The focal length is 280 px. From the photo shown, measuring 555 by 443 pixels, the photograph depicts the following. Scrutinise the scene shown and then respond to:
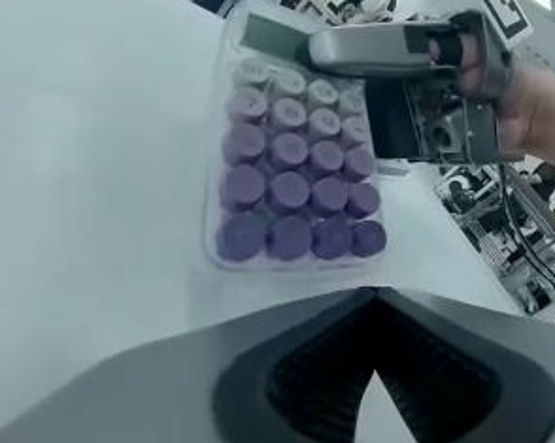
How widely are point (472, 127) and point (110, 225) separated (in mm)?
214

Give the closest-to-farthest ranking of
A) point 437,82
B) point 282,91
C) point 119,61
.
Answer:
1. point 282,91
2. point 437,82
3. point 119,61

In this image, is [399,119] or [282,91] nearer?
[282,91]

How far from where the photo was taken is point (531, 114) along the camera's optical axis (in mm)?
153

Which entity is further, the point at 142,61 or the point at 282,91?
the point at 142,61

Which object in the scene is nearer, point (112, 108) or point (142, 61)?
point (112, 108)

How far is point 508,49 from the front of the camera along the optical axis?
120 mm

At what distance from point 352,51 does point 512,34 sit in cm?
12.3

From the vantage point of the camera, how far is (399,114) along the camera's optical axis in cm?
18.4

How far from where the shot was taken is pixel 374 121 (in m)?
0.193

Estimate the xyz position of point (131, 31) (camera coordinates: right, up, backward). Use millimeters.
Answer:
(-138, 152, -213)

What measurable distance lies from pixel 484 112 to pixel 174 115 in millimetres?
218

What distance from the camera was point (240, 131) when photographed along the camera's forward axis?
118 millimetres

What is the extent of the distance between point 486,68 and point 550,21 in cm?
406.7

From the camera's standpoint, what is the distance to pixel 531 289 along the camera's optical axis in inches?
97.90

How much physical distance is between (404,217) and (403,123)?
0.177 meters

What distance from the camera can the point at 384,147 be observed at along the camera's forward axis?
0.649ft

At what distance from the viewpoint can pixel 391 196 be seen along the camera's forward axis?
0.344 metres

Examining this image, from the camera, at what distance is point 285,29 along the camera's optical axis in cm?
13.6

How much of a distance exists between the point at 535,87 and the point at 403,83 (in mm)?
113

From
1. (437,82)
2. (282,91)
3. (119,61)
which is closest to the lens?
(282,91)

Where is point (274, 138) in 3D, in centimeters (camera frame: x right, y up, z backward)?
(-0.2, 3.5, -12.2)

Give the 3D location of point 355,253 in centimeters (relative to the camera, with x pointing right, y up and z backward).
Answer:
(3.4, -1.5, -12.6)
